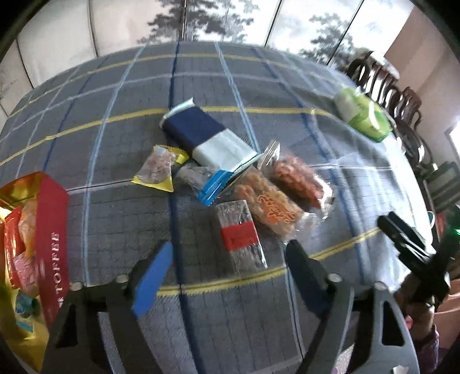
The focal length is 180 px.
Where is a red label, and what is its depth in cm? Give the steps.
Location: (237, 236)
Edges: (236, 224), (243, 247)
Span in pixels = √((243 − 236)² + (247 − 224)²) = 24 px
Actual span ≈ 1.8 cm
Distance from the camera = focal length × actual span / span in pixels = 180 × 1.8 / 24 = 13.5 cm
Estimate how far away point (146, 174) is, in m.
0.154
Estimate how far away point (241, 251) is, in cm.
12.7
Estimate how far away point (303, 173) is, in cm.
18.7
